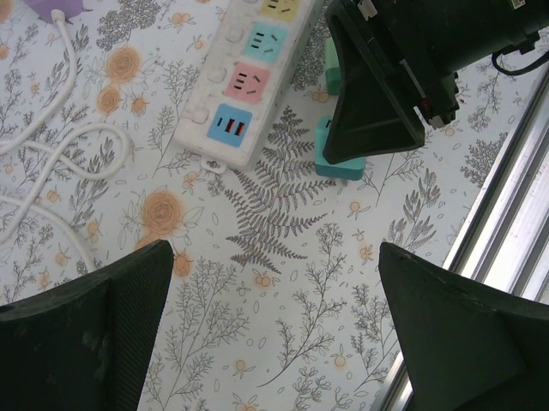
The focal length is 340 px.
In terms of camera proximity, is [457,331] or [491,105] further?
[491,105]

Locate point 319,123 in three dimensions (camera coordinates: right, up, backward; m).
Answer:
(0.043, 0.073, -0.297)

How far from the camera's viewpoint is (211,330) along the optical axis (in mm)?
313

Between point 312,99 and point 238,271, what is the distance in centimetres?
17.9

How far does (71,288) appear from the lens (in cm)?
9.0

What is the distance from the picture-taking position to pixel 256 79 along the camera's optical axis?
0.304m

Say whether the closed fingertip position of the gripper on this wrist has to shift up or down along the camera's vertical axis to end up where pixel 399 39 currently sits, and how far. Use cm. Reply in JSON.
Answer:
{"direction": "up", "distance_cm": 10.5}

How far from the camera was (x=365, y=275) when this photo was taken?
0.296m

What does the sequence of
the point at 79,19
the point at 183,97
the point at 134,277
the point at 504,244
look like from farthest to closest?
the point at 79,19, the point at 183,97, the point at 504,244, the point at 134,277

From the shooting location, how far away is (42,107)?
1.239 feet

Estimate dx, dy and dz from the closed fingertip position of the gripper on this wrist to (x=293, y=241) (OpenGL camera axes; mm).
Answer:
(20, -14, -161)

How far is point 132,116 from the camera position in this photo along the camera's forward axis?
35.6cm

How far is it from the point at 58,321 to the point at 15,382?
1.2 cm

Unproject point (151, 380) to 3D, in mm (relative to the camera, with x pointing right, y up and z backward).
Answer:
(-114, -166, -317)

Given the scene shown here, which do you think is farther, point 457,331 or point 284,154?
point 284,154

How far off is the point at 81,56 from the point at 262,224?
28.7cm

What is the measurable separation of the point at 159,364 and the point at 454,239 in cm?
29.2

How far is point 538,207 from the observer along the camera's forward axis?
279mm

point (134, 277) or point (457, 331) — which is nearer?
point (457, 331)

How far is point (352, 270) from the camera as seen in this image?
0.298m

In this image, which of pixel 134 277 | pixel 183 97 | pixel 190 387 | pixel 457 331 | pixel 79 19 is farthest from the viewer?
pixel 79 19

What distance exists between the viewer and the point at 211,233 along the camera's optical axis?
12.78 inches

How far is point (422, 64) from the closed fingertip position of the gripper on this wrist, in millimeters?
126

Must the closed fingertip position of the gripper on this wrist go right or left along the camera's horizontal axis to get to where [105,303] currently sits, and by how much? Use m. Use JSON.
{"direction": "left", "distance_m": 0.046}

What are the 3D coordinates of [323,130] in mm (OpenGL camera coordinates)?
(45, 64, -285)

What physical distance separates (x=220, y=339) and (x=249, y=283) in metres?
0.058

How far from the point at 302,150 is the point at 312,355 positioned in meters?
0.187
